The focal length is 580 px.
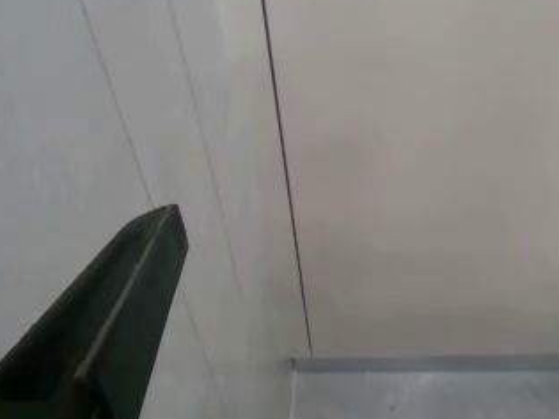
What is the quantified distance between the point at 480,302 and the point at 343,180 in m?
0.234

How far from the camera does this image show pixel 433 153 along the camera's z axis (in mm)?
495

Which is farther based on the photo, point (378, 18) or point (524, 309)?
point (524, 309)

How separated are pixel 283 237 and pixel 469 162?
195 mm

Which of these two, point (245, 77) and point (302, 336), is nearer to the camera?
point (245, 77)

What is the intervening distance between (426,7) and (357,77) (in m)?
0.074

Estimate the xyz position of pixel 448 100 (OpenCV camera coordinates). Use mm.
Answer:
(136, -88, 459)

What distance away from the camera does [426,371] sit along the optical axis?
0.776 metres

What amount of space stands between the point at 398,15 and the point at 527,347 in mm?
470

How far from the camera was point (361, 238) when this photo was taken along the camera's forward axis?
571 millimetres

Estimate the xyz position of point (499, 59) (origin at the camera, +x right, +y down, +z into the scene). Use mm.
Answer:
(168, -115, 430)

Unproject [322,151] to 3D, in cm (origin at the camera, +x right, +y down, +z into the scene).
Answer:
(3.9, -5.0, 50.9)

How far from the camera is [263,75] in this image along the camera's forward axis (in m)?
0.470

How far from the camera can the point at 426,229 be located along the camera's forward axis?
55.6cm

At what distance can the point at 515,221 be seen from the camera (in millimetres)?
534

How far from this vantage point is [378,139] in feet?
1.614

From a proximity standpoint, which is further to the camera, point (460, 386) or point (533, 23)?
point (460, 386)

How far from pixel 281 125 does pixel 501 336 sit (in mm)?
389

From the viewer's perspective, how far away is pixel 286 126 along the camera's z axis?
49.7 cm

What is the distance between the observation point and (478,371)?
2.515 feet

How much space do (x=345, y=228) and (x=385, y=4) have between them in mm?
221
